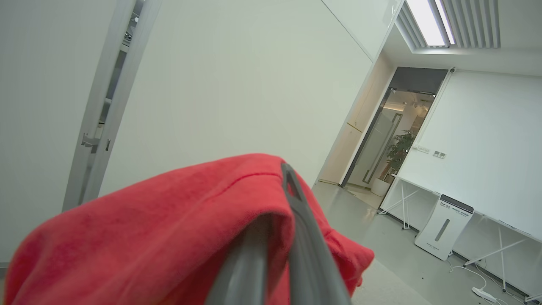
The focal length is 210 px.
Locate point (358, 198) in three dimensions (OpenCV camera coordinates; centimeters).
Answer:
(156.0, 82.3, 367.2)

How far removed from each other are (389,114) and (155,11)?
170.62 inches

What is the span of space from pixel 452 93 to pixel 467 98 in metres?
0.205

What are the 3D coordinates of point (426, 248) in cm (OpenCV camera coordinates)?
(172.5, 107.7, 224.2)

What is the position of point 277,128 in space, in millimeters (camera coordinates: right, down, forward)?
(27, -99, 873)

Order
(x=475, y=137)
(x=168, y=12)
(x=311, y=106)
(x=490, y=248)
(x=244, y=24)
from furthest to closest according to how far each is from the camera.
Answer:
(x=475, y=137), (x=490, y=248), (x=311, y=106), (x=244, y=24), (x=168, y=12)

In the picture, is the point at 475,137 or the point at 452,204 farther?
the point at 475,137

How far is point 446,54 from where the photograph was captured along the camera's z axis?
2662mm

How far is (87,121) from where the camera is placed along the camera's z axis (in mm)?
529

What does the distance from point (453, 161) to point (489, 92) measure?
951 mm

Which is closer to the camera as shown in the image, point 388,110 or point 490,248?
point 490,248

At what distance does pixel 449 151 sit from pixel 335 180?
1.825 meters

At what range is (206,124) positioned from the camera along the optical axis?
70.6 cm

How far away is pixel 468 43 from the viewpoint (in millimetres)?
2319

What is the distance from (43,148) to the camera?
1.627 ft

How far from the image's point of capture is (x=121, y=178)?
621 mm

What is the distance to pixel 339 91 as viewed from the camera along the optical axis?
39.38 inches

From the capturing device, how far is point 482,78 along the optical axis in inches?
100.03

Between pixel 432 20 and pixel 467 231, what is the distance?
8.080ft

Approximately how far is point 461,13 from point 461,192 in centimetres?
197.7

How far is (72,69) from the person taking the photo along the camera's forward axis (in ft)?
1.567

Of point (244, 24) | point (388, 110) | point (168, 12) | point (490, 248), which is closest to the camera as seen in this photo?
point (168, 12)

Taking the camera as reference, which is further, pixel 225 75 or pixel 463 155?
pixel 463 155
